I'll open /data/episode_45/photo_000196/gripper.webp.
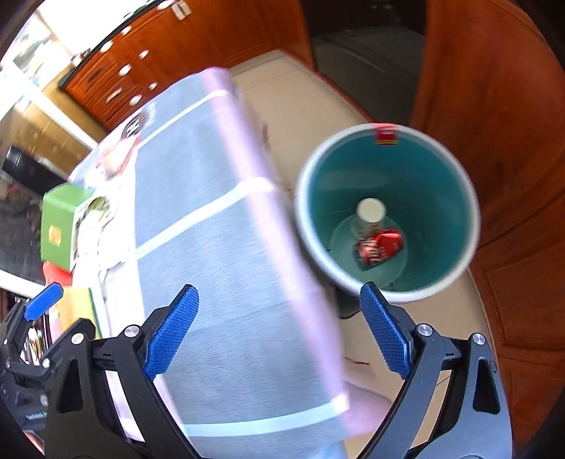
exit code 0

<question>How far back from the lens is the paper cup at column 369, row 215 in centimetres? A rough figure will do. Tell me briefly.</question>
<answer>I'd estimate 39 centimeters.</answer>
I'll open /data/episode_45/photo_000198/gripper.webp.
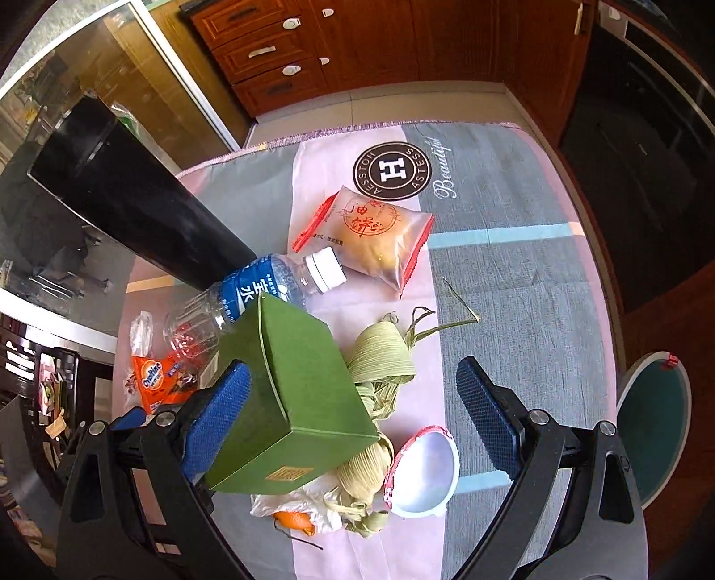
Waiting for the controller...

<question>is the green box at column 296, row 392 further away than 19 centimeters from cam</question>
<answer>No</answer>
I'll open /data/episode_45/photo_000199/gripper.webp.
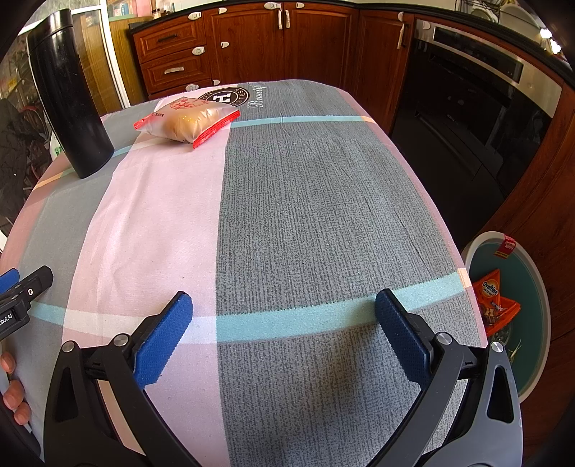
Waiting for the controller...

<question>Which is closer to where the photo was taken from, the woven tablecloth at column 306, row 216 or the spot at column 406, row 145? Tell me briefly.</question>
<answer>It's the woven tablecloth at column 306, row 216.</answer>
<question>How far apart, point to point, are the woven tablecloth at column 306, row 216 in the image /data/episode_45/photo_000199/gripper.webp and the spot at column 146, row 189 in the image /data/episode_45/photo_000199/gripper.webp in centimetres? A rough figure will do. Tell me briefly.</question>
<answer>14 centimeters or so.</answer>
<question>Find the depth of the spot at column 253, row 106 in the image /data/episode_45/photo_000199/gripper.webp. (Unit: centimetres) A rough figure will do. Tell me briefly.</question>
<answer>I'd estimate 25 centimeters.</answer>
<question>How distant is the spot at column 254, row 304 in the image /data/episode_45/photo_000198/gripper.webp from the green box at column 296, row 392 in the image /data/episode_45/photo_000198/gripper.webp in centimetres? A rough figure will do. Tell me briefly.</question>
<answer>Around 6 centimeters, point to point.</answer>
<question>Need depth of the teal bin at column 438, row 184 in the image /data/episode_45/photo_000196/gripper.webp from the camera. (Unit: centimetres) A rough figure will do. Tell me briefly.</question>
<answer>Looks like 25 centimeters.</answer>
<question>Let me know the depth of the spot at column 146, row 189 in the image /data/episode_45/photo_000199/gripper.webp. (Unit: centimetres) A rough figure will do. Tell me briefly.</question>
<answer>Maybe 16 centimeters.</answer>
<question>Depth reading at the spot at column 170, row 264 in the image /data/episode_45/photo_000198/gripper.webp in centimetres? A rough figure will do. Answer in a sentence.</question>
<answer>The spot at column 170, row 264 in the image /data/episode_45/photo_000198/gripper.webp sits about 18 centimeters away.</answer>
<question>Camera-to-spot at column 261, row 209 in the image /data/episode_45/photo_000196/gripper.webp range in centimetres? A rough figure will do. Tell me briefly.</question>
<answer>Depth: 20 centimeters.</answer>
